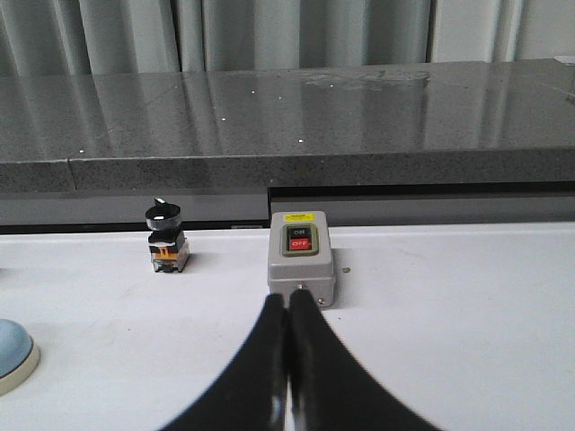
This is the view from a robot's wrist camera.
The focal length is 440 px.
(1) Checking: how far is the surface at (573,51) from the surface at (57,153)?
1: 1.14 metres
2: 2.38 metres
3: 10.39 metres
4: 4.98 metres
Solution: 1
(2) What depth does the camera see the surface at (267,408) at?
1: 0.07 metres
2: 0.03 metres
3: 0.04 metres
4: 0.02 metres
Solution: 1
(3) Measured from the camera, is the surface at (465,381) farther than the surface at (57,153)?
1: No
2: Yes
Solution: 1
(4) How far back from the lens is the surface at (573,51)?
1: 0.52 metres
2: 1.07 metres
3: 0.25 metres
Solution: 2
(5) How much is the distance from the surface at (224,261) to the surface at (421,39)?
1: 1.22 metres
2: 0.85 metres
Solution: 2
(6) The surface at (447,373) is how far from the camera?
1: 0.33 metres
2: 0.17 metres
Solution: 1
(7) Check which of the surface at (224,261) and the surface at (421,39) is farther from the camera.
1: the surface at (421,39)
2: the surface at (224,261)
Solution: 1
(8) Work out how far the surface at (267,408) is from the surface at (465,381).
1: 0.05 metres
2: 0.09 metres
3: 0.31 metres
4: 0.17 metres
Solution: 3
